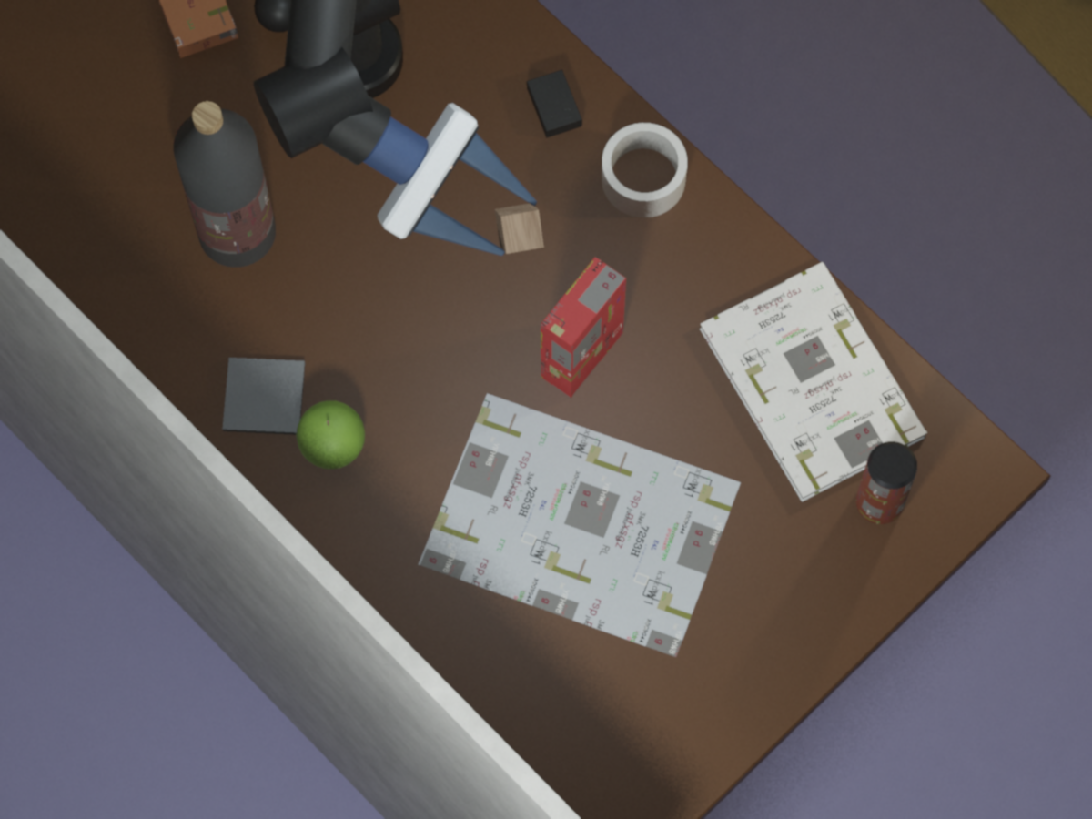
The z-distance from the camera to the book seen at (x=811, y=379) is 3.32 m.
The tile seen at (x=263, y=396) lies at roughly 3.32 m from the camera.
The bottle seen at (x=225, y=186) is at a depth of 3.17 m.
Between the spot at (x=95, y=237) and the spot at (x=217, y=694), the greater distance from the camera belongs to the spot at (x=217, y=694).
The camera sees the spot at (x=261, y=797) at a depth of 4.14 m.
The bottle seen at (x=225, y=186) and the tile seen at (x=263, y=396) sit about 0.27 m from each other.
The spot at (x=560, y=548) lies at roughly 3.27 m from the camera.
